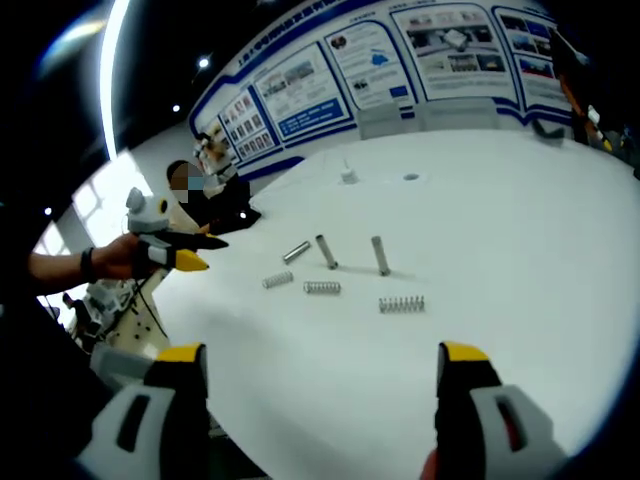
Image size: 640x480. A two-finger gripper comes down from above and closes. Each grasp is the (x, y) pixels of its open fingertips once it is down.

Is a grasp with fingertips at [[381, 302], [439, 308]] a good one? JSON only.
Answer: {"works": false, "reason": "blocked"}

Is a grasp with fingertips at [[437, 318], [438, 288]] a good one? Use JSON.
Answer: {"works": false, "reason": "misses"}

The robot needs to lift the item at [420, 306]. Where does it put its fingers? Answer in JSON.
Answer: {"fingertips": [[405, 316], [414, 292]]}

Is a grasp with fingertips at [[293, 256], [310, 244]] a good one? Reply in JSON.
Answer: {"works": false, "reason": "finger_hits_object"}

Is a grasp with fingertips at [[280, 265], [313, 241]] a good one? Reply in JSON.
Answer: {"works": true}

